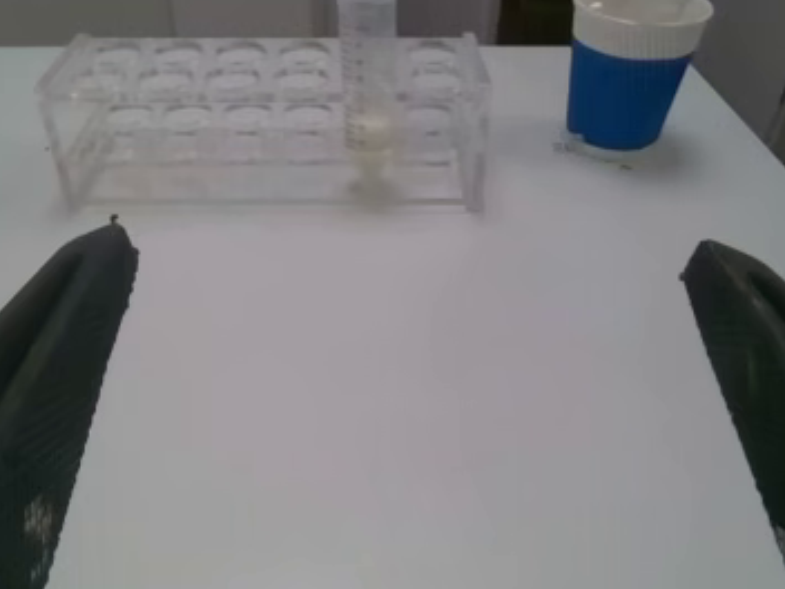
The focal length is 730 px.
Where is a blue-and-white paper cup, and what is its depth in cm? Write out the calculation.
Pixel: (638, 21)
Endpoints: (572, 62), (686, 69)
Size in the image = √((686 − 572)² + (69 − 62)²) = 114 px
Physical size ≈ 6.4 cm
Depth = focal length × physical size ÷ size in the image = 730 × 6.4 ÷ 114 = 41.0 cm
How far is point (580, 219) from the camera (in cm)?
40.6
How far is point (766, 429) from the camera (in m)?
0.10
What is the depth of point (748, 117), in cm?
157.8
